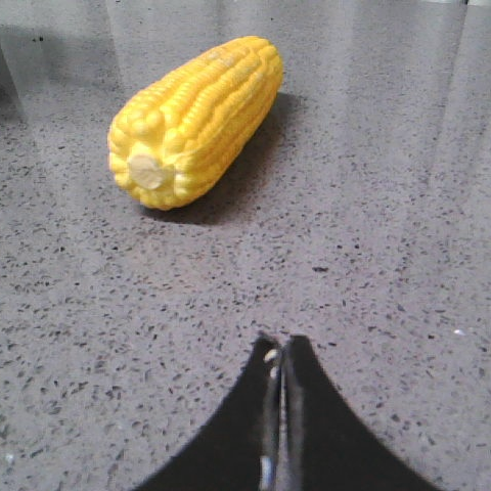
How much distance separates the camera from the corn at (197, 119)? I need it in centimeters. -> Approximately 20.7 cm
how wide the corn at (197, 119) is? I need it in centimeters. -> Approximately 5.0 cm
